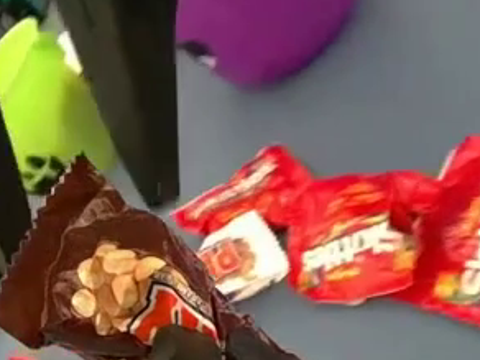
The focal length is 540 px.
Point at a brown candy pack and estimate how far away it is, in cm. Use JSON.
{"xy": [107, 280], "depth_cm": 10.4}
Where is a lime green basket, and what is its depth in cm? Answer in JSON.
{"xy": [56, 130], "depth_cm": 44.5}
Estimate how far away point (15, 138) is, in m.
0.43
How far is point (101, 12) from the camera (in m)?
0.10
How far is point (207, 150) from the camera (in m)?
0.38
